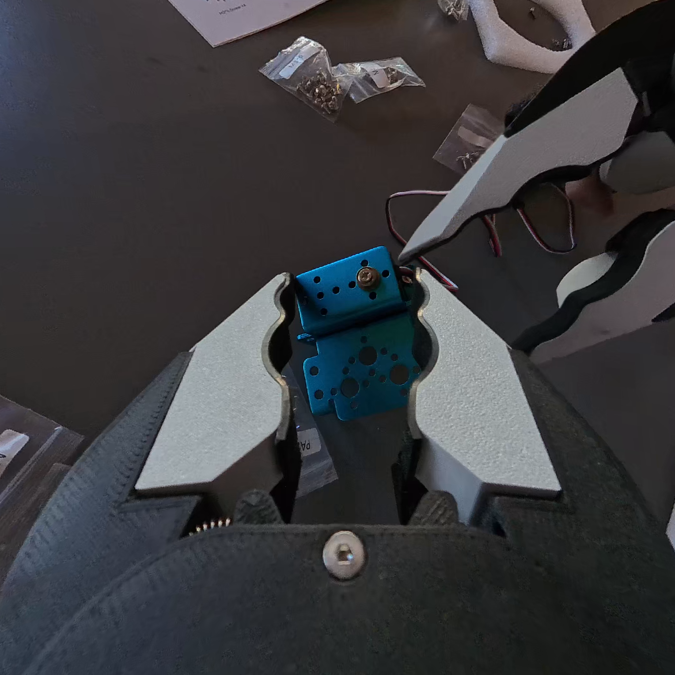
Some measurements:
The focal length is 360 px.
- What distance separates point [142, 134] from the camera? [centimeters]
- Approximately 19.5 centimeters.
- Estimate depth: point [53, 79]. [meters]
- Depth: 0.193 meters.
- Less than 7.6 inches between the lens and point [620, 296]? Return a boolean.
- True
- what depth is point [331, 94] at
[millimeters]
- About 222 millimeters from the camera.
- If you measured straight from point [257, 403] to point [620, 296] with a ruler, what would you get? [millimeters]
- I'd say 142 millimeters.
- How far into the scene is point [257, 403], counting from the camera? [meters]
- Roughly 0.081 meters from the viewpoint.
